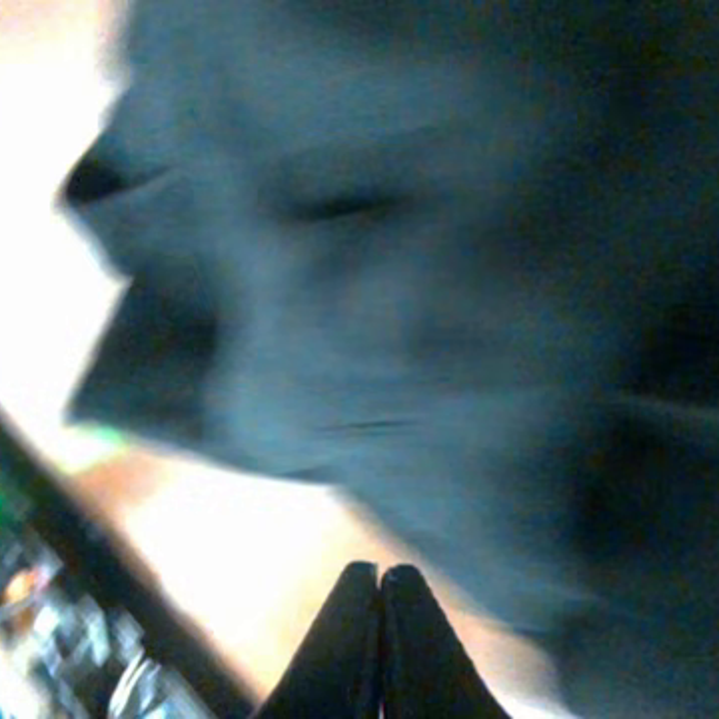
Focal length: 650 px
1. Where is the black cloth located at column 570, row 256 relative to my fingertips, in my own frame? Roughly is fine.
Right by 3 cm, up by 5 cm, forward by 2 cm
